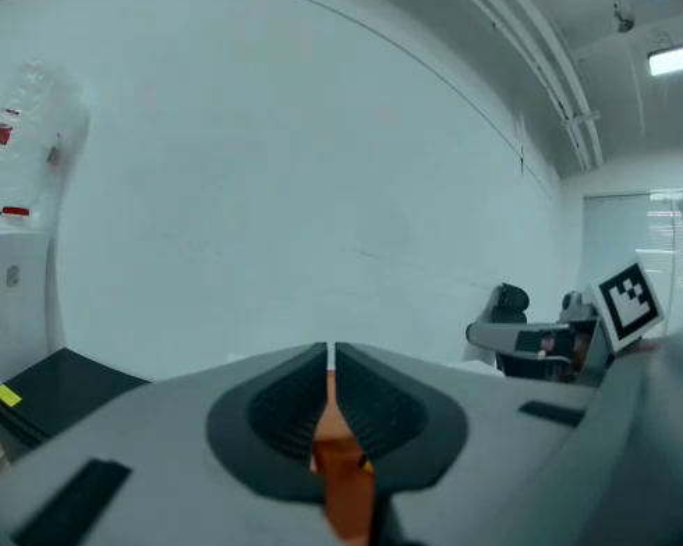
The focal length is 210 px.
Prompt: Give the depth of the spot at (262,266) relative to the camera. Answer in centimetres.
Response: 66.0

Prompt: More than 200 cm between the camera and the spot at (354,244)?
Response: No

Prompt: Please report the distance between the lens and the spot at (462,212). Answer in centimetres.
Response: 99.3

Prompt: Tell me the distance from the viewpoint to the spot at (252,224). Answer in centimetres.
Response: 62.5

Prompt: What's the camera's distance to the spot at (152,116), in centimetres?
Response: 41.5

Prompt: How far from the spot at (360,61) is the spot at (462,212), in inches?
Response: 35.1

